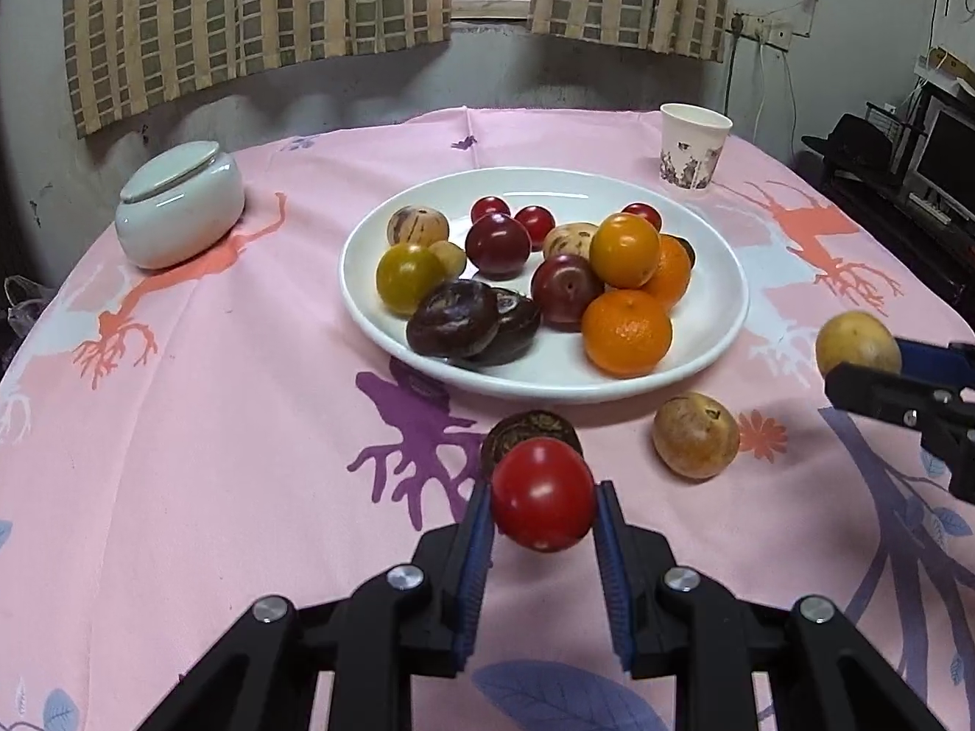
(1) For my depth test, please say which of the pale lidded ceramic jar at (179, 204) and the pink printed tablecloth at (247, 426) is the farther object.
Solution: pale lidded ceramic jar
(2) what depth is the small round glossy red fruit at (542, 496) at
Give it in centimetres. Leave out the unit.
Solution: 10.7
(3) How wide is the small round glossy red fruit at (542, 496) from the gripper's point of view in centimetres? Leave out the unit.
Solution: 2.6
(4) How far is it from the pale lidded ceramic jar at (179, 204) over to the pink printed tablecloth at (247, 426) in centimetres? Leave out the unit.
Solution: 23.9
